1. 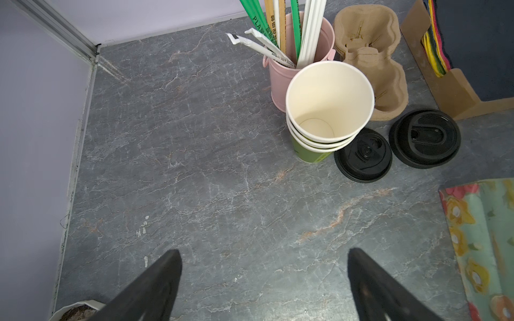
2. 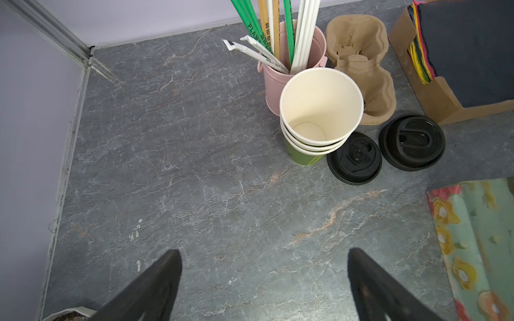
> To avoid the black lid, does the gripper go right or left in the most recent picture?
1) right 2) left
2) left
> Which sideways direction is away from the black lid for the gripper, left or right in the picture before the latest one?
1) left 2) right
1) left
